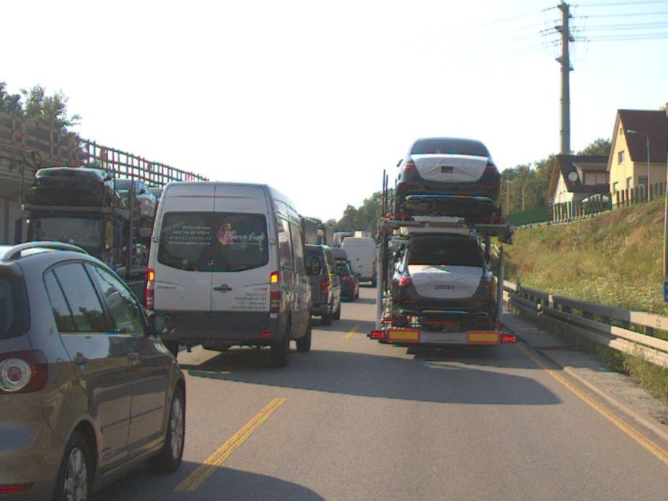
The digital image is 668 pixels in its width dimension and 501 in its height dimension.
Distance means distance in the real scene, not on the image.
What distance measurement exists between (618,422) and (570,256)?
6138 cm

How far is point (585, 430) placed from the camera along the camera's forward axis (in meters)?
11.4

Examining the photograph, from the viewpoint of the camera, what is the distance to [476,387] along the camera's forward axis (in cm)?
1591

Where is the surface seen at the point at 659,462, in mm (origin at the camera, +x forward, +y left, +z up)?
(9503, -2578, -1604)

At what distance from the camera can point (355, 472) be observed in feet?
30.1

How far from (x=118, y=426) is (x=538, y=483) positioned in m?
3.02

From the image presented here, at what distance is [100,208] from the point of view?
3505 centimetres

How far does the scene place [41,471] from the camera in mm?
5957

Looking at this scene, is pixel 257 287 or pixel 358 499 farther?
pixel 257 287

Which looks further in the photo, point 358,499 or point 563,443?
point 563,443

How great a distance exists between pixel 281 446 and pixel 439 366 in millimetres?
9107

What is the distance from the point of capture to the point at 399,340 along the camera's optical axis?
2061 cm

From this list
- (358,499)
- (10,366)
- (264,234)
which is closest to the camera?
(10,366)

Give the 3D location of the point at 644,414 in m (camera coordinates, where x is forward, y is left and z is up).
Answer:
(12.37, -3.20, -1.61)

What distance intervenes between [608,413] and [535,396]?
1925 mm

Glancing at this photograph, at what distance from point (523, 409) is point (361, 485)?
5073 millimetres

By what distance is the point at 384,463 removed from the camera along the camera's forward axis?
9563mm

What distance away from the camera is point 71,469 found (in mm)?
6493

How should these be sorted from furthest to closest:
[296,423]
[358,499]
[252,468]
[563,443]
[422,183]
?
[422,183], [296,423], [563,443], [252,468], [358,499]

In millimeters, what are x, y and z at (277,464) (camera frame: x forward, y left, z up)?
(9544, 437, -1582)

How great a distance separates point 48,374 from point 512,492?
356cm

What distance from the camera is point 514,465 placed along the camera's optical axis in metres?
9.35

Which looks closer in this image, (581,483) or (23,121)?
(581,483)
